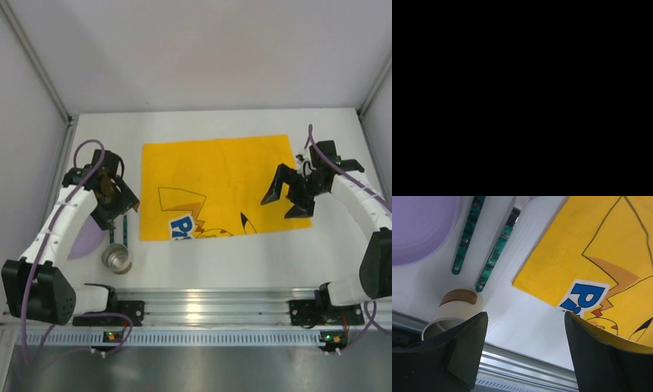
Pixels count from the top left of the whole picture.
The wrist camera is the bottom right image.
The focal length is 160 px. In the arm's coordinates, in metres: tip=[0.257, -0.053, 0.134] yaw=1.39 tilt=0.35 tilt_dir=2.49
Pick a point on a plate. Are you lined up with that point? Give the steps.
Plate: at (420, 229)
Going straight down, the gripper lands at: (513, 266)
Gap right in the picture ≈ -0.118 m
Gap up in the picture ≈ 0.060 m
Picture right, in the arm's axes = (cos(yaw), sin(yaw)) = (cos(1.39), sin(1.39)) = (0.180, 0.984)
Picture up, in the arm's axes = (-sin(yaw), cos(yaw)) = (-0.984, 0.180)
Move = gap right × picture right + gap up × picture up = -0.118 × (0.180, 0.984) + 0.060 × (-0.984, 0.180) = (-0.080, -0.105) m
New position = tip + move = (0.257, -0.053) + (-0.080, -0.105) = (0.177, -0.158) m
Length of the move = √((-0.080)² + (-0.105)²) = 0.132 m
Lined up (within 0.02 m)? 0.132 ≥ 0.02, so no
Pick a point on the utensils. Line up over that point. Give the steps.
Utensils: at (494, 257)
Going straight down, the gripper lands at: (513, 266)
Gap right in the picture ≈ -0.028 m
Gap up in the picture ≈ 0.018 m
Picture right, in the arm's axes = (cos(yaw), sin(yaw)) = (cos(1.39), sin(1.39)) = (0.180, 0.984)
Picture up, in the arm's axes = (-sin(yaw), cos(yaw)) = (-0.984, 0.180)
Move = gap right × picture right + gap up × picture up = -0.028 × (0.180, 0.984) + 0.018 × (-0.984, 0.180) = (-0.023, -0.024) m
New position = tip + move = (0.257, -0.053) + (-0.023, -0.024) = (0.234, -0.077) m
Length of the move = √((-0.023)² + (-0.024)²) = 0.033 m
Already lined up (within 0.02 m)? 0.033 ≥ 0.02, so no
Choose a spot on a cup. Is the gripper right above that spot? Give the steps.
Cup: at (453, 312)
Going straight down, the gripper lands at: (513, 266)
Gap right in the picture ≈ -0.085 m
Gap up in the picture ≈ -0.032 m
Picture right, in the arm's axes = (cos(yaw), sin(yaw)) = (cos(1.39), sin(1.39)) = (0.180, 0.984)
Picture up, in the arm's axes = (-sin(yaw), cos(yaw)) = (-0.984, 0.180)
Move = gap right × picture right + gap up × picture up = -0.085 × (0.180, 0.984) + (-0.032) × (-0.984, 0.180) = (0.016, -0.089) m
New position = tip + move = (0.257, -0.053) + (0.016, -0.089) = (0.273, -0.142) m
Length of the move = √(0.016² + (-0.089)²) = 0.090 m
Lined up (within 0.02 m)? 0.090 ≥ 0.02, so no
